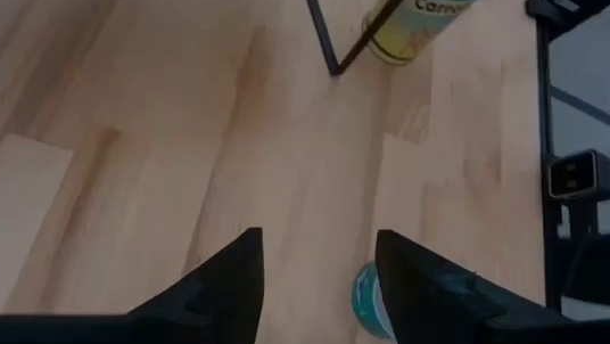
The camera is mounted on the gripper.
distance from camera to the teal can seen at 371,302 = 26.3 cm.
distance from camera to the point at 527,210 = 38.4 cm.
distance from camera to the point at 97,96 = 26.4 cm.
distance from camera to the point at 356,280 = 28.9 cm.
distance from camera to the point at 438,76 = 39.5 cm.
distance from camera to the point at 452,123 = 38.2 cm.
depth to the point at 147,262 = 24.2 cm.
the point at 98,41 observed depth = 27.6 cm.
